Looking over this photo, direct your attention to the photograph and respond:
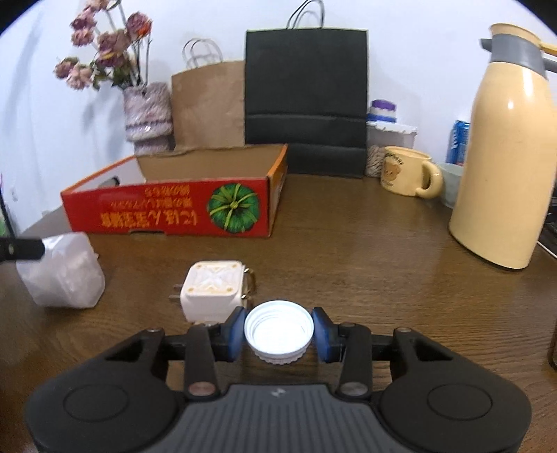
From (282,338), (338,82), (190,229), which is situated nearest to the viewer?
(282,338)

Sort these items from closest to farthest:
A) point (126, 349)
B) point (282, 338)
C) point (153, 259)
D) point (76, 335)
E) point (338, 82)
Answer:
point (126, 349) → point (282, 338) → point (76, 335) → point (153, 259) → point (338, 82)

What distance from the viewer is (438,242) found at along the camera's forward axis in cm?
28.7

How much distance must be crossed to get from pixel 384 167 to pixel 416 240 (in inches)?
8.37

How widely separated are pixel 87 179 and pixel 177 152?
0.191 meters

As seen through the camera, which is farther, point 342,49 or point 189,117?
point 189,117

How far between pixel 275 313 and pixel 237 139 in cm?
52.5

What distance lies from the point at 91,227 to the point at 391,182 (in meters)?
0.509

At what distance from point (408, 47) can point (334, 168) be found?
0.384 meters

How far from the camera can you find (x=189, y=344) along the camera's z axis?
7.9 centimetres

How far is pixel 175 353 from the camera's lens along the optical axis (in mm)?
87

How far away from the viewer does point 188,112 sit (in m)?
0.548

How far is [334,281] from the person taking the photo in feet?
0.745

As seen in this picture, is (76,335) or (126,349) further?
(76,335)

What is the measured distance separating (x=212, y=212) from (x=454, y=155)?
0.590 metres

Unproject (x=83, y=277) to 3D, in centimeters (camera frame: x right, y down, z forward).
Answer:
(-16.9, 2.3, 17.5)

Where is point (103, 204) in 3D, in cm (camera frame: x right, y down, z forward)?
(-23.4, -6.3, 28.1)

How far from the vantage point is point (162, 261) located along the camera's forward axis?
25.5cm

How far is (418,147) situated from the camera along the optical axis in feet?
1.815

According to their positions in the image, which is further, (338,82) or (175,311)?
(338,82)

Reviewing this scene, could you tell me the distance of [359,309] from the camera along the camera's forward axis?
197 mm

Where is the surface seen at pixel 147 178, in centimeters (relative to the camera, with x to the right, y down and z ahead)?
(-28.8, -15.9, 49.6)

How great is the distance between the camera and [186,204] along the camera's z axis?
27.4 centimetres
